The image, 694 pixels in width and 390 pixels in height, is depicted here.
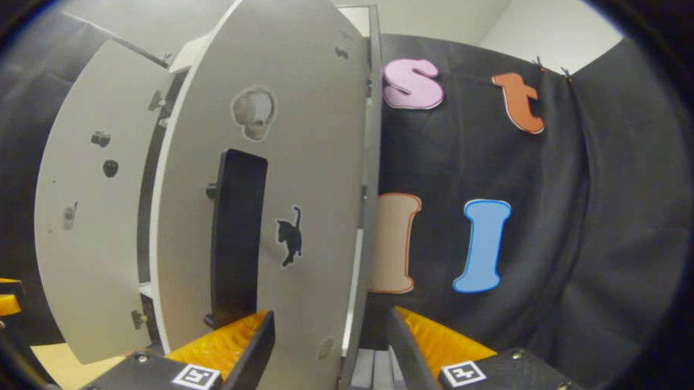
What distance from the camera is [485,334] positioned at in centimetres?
59.2

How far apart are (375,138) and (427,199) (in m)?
0.385

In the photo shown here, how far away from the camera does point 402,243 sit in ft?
2.139

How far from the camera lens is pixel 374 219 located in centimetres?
32.1

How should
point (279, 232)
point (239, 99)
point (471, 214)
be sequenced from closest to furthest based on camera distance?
1. point (239, 99)
2. point (279, 232)
3. point (471, 214)

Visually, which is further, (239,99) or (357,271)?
(357,271)

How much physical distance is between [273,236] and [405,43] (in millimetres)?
884

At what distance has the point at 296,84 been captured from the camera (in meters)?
0.217

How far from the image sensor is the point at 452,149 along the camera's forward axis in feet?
2.152

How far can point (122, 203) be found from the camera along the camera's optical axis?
0.353 metres

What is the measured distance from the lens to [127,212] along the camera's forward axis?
0.368 metres

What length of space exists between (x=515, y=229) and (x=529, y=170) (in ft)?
0.708

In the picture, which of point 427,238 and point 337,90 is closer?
point 337,90

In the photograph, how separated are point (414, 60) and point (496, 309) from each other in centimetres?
96.2

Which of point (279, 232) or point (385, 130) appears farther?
point (385, 130)

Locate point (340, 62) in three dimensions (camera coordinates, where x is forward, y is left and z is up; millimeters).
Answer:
(290, 6, 206)

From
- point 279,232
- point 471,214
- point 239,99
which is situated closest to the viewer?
point 239,99

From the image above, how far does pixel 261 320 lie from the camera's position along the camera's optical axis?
11.8 cm

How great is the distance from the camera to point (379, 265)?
0.654 meters

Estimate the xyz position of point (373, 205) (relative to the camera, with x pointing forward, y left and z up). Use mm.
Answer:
(322, -36, -15)

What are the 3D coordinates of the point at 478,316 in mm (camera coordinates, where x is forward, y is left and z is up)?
(604, -426, -419)

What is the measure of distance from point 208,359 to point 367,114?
35.9cm

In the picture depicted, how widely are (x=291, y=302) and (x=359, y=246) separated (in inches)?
5.48
